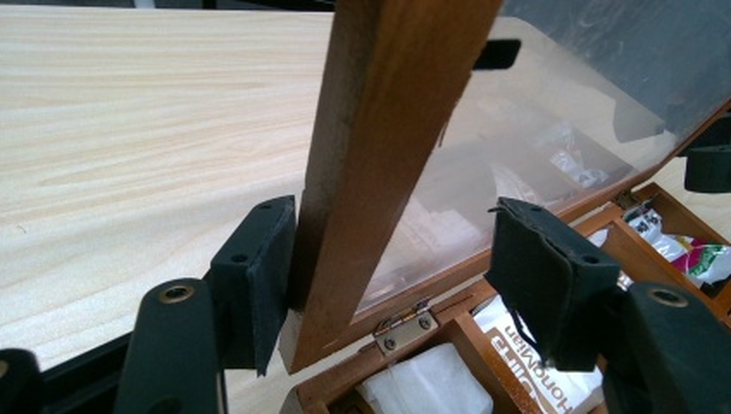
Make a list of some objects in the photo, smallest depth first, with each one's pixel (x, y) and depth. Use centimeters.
white plastic packet: [437, 380], 13.0 cm
white plastic packet: [554, 392], 14.9 cm
white plastic packet: [597, 238], 19.8 cm
white plastic packet: [700, 261], 21.0 cm

